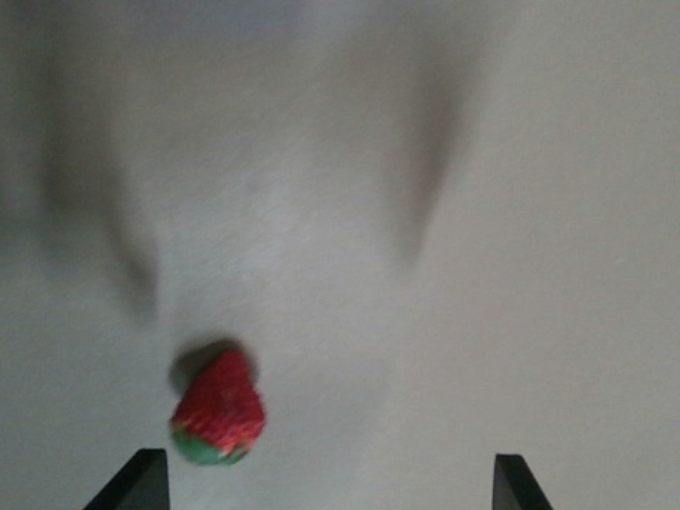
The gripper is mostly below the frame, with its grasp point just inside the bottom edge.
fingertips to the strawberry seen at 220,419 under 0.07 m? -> yes
